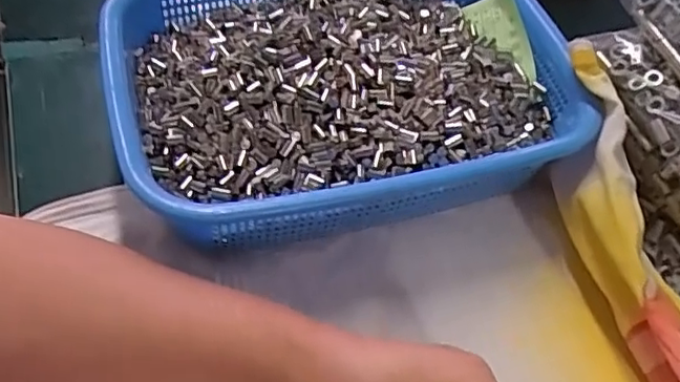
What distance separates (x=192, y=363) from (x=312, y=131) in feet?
0.49

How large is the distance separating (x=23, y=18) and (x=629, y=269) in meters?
0.55

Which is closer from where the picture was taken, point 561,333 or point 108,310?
point 108,310

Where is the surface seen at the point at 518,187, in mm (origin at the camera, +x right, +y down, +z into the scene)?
(117, -3, 428)

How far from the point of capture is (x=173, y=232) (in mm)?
384

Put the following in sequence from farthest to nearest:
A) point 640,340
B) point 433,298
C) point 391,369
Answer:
point 433,298 → point 640,340 → point 391,369

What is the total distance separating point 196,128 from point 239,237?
0.07 metres

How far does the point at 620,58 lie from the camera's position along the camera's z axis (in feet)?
1.28

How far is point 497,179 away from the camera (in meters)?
0.40

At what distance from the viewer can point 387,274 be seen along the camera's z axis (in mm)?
394

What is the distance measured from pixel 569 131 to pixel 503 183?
5.0cm

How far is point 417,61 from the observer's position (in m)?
0.42

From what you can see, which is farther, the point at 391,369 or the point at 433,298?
the point at 433,298

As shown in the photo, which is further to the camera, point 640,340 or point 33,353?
point 640,340

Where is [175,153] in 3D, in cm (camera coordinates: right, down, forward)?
(-9.5, -2.2, 37.6)

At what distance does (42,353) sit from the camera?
29.4 cm

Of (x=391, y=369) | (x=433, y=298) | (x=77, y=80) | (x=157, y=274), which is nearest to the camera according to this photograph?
(x=391, y=369)

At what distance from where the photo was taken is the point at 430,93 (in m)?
0.41

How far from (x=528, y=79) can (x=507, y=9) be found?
0.06m

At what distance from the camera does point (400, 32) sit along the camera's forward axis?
1.451ft

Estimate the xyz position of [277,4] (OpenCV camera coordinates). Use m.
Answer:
(-0.043, -0.128, 0.444)

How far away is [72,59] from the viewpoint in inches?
18.68

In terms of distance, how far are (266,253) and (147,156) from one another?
0.293 feet
